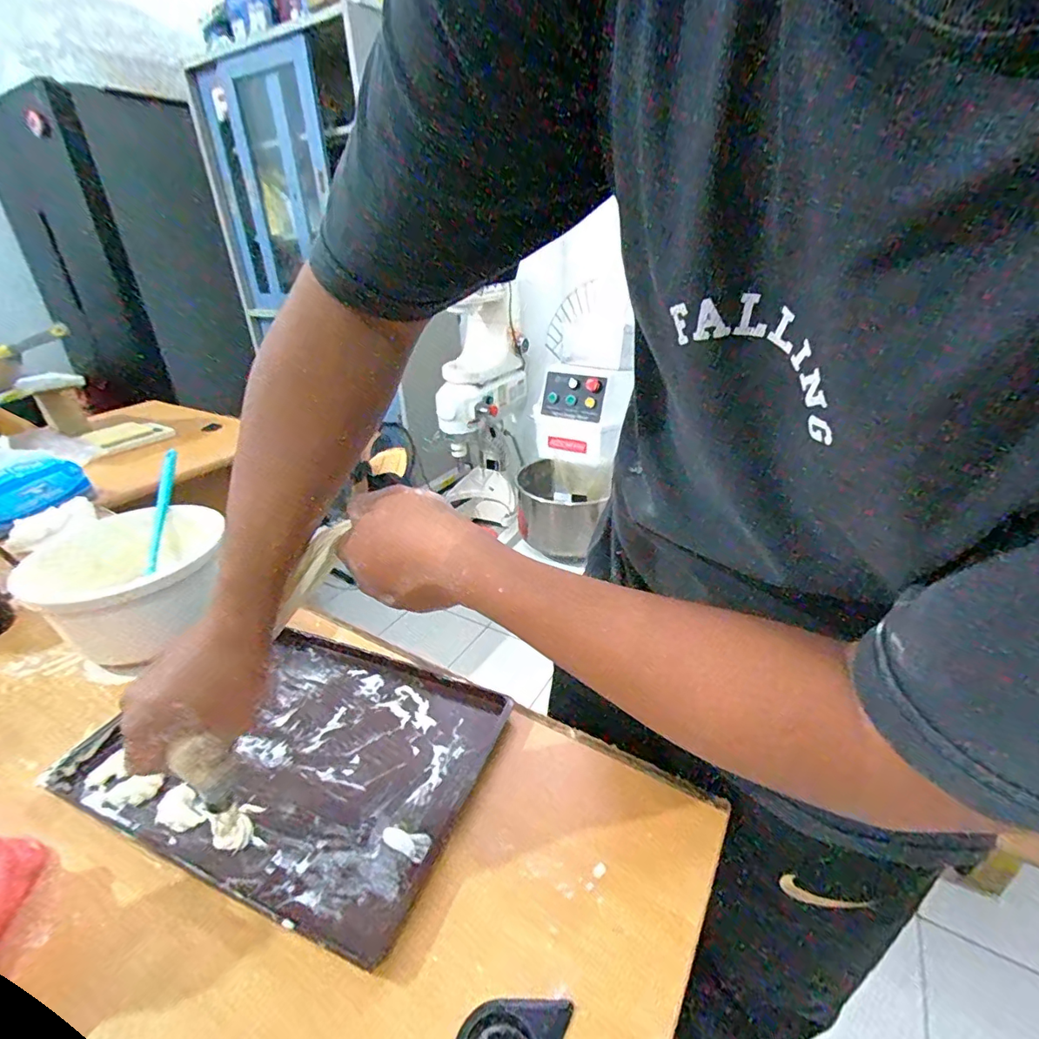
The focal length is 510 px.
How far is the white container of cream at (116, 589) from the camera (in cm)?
63.9
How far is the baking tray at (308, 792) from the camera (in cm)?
49.9
